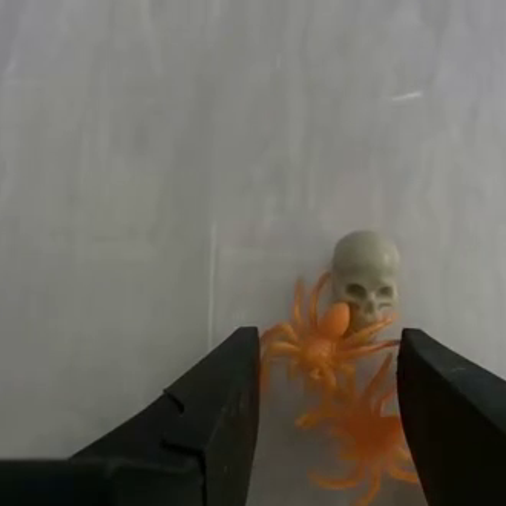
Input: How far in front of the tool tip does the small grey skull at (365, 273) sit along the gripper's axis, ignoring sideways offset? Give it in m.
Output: 0.013
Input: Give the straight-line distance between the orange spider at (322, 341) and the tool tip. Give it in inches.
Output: 0.2
